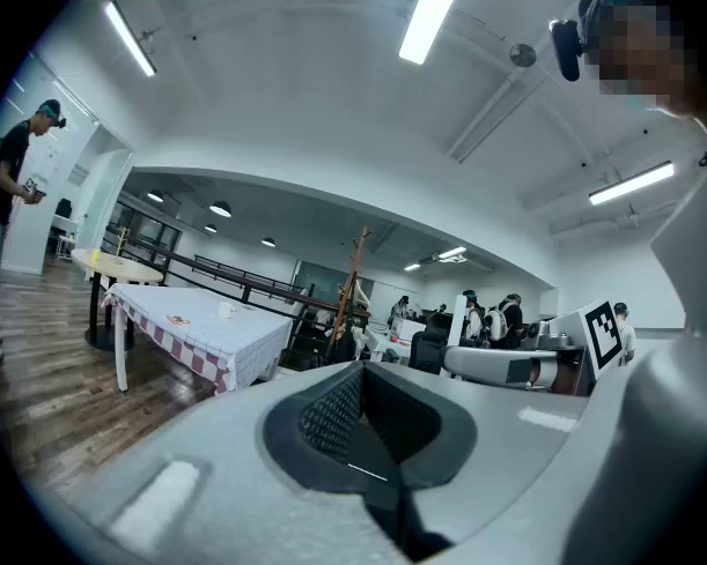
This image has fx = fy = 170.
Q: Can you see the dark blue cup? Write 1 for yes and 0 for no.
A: 0
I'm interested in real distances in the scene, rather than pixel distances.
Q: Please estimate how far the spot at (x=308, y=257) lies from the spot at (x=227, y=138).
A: About 454 cm apart.
